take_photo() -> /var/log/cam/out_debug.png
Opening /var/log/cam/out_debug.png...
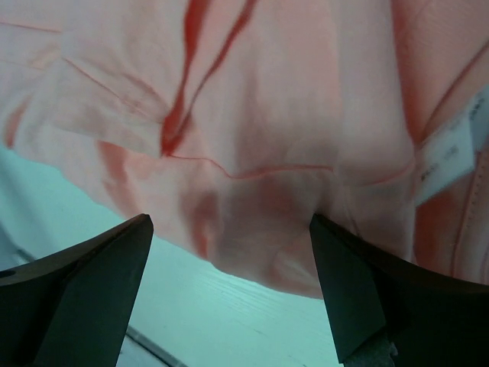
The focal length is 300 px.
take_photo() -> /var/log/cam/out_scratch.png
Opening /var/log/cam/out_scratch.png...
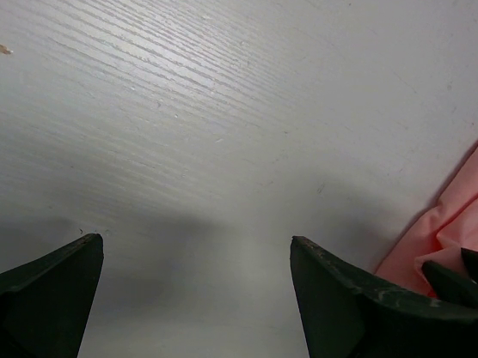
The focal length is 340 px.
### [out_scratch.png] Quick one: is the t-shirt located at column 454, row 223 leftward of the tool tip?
No

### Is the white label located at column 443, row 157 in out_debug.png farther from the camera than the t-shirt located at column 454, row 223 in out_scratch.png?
No

